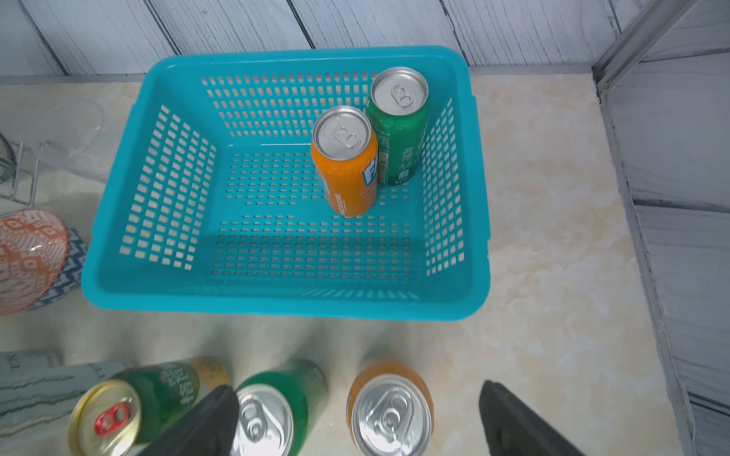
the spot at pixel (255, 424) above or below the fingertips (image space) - Below.
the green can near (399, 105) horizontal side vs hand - Right.
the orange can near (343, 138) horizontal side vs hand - Left.
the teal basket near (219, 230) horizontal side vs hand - Left.
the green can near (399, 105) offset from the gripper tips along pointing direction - 20.3 centimeters.
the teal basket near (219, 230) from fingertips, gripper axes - Left by 18.9 centimeters; down by 5.0 centimeters; forward by 24.6 centimeters.
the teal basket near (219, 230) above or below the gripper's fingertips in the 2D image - Above.
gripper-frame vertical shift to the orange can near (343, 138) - Up by 6.3 centimeters.
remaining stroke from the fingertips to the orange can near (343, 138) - 18.2 centimeters.
